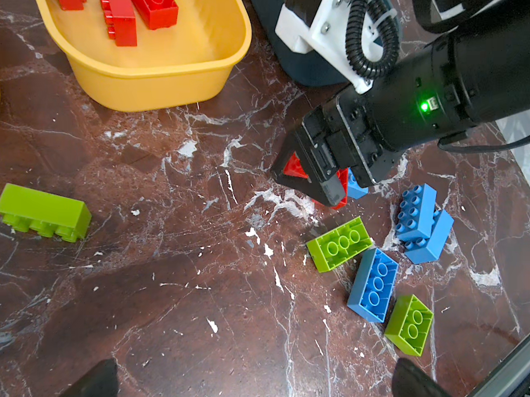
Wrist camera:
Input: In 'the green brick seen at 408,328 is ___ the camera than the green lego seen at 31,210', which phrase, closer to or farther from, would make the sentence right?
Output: Farther from.
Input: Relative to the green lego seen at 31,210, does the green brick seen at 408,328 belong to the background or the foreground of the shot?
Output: The background.
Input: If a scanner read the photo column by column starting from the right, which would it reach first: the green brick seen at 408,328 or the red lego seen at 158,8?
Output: The green brick.
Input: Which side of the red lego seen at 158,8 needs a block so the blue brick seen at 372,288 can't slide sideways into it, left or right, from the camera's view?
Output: Right.
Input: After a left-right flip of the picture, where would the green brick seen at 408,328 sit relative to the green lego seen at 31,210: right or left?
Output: Left.
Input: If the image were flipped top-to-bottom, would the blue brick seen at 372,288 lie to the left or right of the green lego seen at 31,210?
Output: Right.
